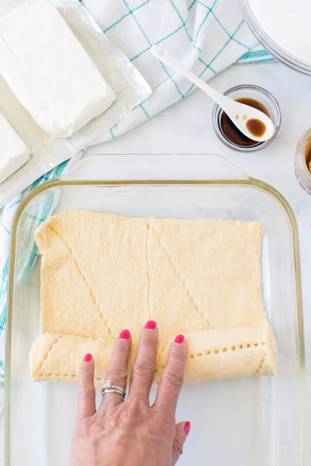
Now find how far the white ceramic spoon @ [223, 101] is from the rolled dough edge @ [198, 359]. I need it in meters. Just the number. 0.223
Grasp planning: width of the small glass bowl @ [256, 96]? I need it in meters. Just the number. 0.062
how long is the rolled dough edge @ [198, 359]
I need it in meters. Just the number. 0.205
What's the end-to-end length of the white ceramic spoon @ [223, 101]? I need it in meters. Just the number. 0.133
The crescent roll dough sheet @ [150, 288] less wide than 0.25 meters? yes
What's the range from the camera to the small glass bowl @ [256, 96]? I need it in meters. Just the number. 0.476
